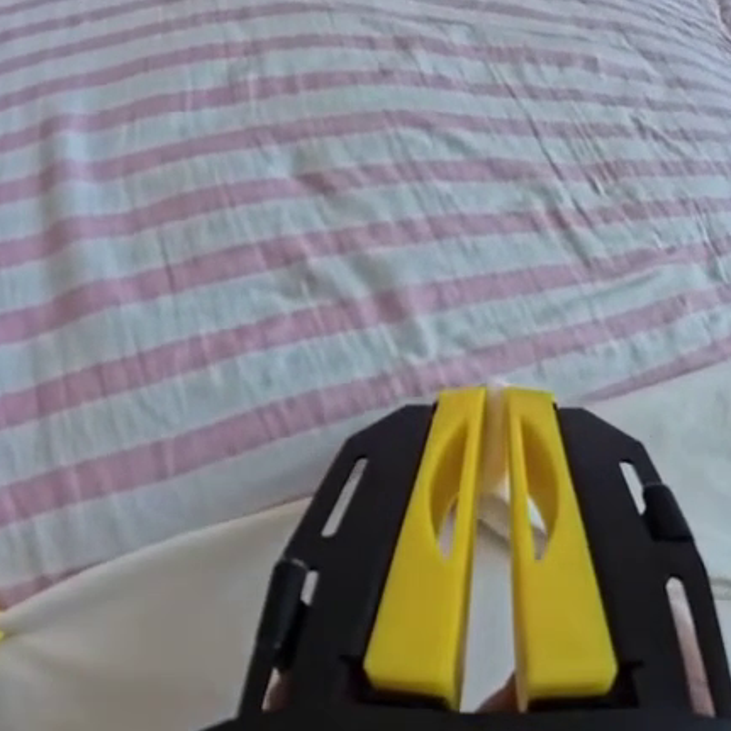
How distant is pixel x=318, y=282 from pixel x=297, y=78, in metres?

0.152

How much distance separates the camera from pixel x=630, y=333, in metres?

0.262

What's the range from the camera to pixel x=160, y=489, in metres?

0.190

